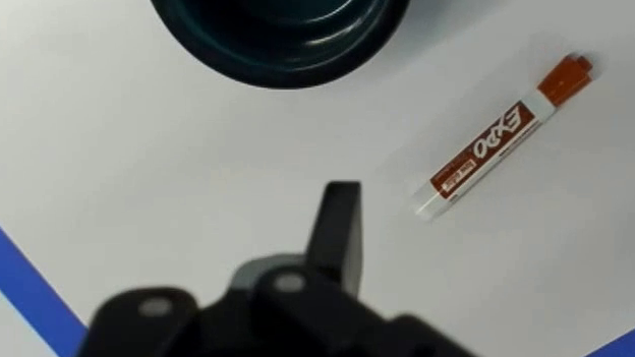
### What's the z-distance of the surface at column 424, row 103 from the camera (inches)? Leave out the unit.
15.7

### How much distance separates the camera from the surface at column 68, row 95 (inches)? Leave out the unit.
15.9

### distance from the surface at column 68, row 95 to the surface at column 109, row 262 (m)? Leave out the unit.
0.096

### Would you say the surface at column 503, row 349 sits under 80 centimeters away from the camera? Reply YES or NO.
YES

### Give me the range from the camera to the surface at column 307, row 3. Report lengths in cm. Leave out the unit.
36.2

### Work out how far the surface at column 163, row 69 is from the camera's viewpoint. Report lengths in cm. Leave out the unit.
39.7

